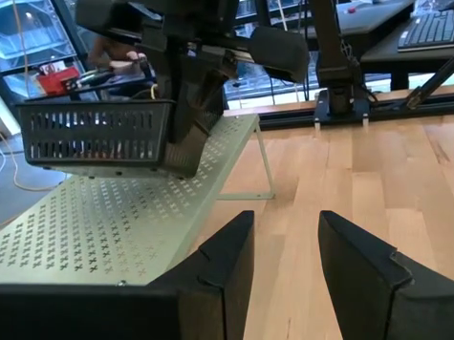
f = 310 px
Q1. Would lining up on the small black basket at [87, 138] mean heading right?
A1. no

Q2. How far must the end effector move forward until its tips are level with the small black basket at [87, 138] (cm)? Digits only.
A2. 16.2

